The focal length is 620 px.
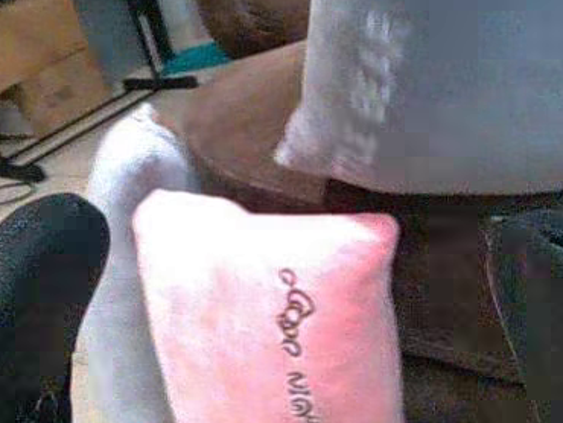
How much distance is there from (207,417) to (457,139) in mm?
313

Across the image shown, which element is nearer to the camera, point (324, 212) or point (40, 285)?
point (40, 285)

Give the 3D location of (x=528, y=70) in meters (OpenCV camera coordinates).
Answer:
(0.127, -0.073, 0.324)

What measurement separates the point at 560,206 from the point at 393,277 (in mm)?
138

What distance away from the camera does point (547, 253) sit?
3.41 inches

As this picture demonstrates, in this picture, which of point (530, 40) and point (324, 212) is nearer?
point (530, 40)

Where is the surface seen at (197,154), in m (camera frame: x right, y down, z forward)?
(-0.088, -0.060, 0.644)

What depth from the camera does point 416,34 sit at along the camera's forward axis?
12.71 inches

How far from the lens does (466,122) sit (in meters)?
0.355

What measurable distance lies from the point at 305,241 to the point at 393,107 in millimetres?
123

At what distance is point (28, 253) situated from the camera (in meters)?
0.073

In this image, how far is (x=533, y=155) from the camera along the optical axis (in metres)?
0.368

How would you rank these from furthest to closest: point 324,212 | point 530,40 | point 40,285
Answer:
point 324,212 → point 530,40 → point 40,285

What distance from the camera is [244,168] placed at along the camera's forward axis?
570 mm

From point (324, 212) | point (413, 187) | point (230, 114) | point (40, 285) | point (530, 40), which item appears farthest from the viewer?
point (230, 114)

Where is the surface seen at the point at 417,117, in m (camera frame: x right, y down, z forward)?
(0.078, -0.054, 0.362)

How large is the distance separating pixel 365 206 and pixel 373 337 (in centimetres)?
10.0

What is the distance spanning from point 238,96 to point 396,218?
24.1 cm

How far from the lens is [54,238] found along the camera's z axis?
7.8cm

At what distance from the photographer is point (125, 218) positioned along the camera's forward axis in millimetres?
618

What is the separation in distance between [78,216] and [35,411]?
0.090 ft

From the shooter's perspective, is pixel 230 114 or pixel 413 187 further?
pixel 230 114

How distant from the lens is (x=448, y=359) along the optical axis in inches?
20.63
